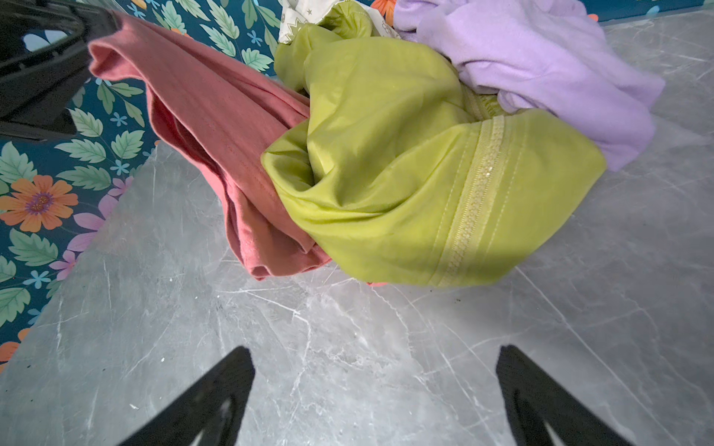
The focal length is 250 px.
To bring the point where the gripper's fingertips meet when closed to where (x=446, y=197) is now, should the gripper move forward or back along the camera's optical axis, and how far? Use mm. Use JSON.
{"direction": "forward", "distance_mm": 51}

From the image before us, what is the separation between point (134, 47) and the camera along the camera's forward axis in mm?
144

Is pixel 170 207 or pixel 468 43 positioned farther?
pixel 170 207

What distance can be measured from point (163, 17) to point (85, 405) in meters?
0.658

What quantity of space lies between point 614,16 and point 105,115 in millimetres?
941

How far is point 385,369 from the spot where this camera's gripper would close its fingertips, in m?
0.149

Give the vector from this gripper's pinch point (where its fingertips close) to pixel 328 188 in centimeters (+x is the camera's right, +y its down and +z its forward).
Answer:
(-2.6, -6.7, 6.0)

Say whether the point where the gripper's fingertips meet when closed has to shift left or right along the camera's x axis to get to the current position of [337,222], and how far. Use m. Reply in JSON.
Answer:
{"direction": "left", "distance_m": 0.021}

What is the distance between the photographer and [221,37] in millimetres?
522

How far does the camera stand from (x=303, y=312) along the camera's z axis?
0.890ft

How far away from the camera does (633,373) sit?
0.168 meters

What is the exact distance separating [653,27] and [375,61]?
323 millimetres

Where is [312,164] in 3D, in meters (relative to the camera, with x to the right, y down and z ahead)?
(-0.043, -0.035, 0.181)

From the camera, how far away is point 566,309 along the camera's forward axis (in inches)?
7.69

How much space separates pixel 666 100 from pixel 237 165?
1.268 feet

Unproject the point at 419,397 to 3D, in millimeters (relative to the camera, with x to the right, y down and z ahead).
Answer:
(38, 139, 204)

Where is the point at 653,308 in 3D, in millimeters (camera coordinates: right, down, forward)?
(201, 62, 178)

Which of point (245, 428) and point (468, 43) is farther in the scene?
point (245, 428)

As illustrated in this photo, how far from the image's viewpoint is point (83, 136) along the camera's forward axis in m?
0.535

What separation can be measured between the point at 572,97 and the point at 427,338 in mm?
206

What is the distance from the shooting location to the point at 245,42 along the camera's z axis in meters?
0.515

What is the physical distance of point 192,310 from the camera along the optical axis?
1.079ft

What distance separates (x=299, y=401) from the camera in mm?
234

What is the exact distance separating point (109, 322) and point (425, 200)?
0.512m

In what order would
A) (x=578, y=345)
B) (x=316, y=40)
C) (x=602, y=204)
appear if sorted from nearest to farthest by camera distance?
(x=578, y=345) < (x=602, y=204) < (x=316, y=40)

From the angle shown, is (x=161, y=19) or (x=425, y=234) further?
(x=161, y=19)

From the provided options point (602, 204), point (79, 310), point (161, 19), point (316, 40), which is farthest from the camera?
point (161, 19)
